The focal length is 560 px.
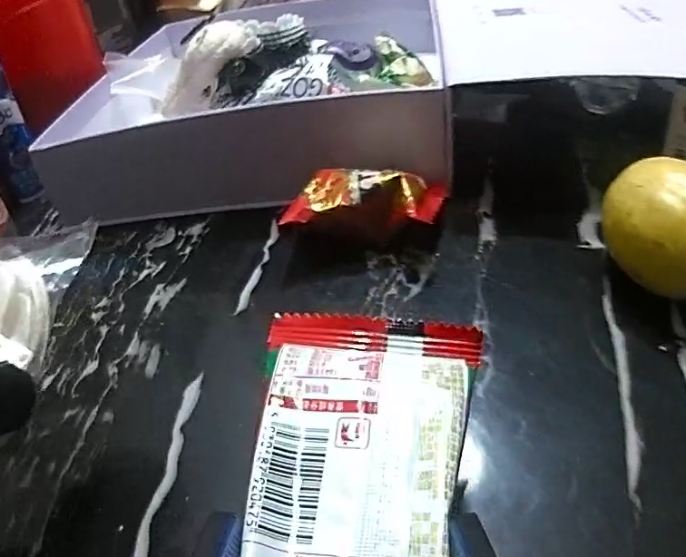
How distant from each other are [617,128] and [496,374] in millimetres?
219

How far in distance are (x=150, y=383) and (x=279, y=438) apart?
0.324ft

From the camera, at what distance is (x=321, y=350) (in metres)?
0.146

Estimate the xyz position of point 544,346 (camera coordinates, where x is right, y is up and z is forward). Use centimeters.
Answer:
(7.4, -2.3, 19.5)

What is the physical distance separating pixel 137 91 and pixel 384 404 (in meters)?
0.301

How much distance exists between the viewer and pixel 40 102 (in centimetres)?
34.2

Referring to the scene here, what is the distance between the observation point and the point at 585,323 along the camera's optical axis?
20.0 cm

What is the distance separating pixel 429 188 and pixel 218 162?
103 mm

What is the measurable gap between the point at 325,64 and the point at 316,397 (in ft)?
0.750

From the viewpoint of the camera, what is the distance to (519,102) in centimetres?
35.0

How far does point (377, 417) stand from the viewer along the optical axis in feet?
0.431

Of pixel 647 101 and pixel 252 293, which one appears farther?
pixel 647 101

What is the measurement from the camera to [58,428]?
0.640 feet

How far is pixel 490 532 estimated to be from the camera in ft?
0.475

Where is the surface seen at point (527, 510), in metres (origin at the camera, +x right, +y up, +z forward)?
(0.055, -0.067, 0.148)

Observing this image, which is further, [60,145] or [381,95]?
[60,145]

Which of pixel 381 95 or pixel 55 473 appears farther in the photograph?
pixel 381 95

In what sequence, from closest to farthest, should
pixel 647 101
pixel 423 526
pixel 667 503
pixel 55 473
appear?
pixel 423 526
pixel 667 503
pixel 55 473
pixel 647 101

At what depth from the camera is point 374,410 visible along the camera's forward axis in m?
0.133

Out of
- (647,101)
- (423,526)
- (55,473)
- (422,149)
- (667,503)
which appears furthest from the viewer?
(647,101)

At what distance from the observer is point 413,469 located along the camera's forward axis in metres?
0.122

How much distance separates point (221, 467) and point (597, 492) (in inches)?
4.77

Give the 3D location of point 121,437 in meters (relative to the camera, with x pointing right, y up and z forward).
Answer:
(-0.082, -0.056, 0.188)
